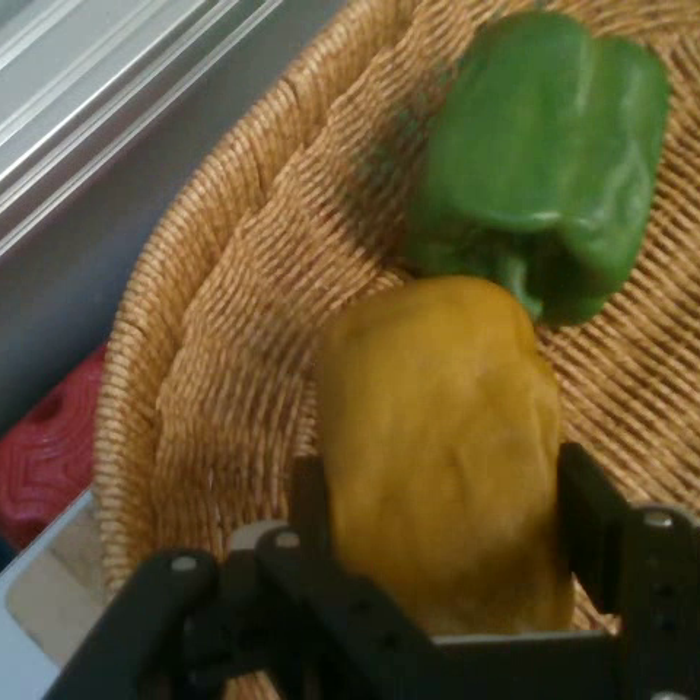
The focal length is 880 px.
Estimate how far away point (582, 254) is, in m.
0.239
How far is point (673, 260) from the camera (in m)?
0.296
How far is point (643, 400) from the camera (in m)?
0.280
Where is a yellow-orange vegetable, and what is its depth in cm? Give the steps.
Pixel: (445, 452)
Opposite edges: (324, 466), (559, 450)
Apparent size = √((559 - 324)² + (466 - 450)²) = 236 px
Actual size ≈ 4.6 cm
Depth = focal length · actual size / apparent size = 880 · 4.6 / 236 = 17.2 cm
